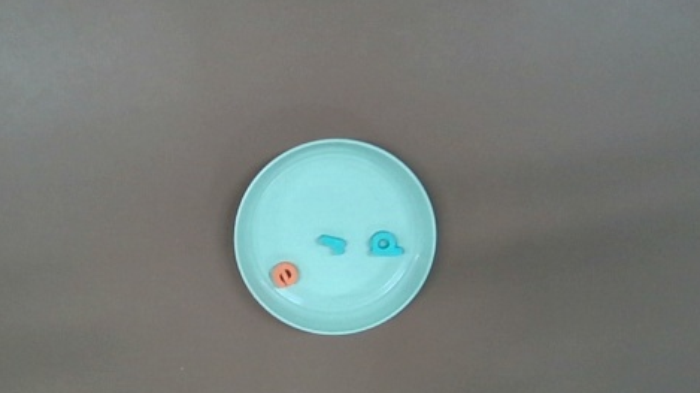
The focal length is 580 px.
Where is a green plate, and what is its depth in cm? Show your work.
Pixel: (335, 227)
Endpoints: (235, 236), (435, 236)
Apparent size = 435 - 235 = 200 px
Real size ≈ 19.8 cm
Distance = focal length · real size / apparent size = 580 · 19.8 / 200 = 57.4 cm
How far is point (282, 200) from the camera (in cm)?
58.1
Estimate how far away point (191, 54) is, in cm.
55.8
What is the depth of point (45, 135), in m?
0.577
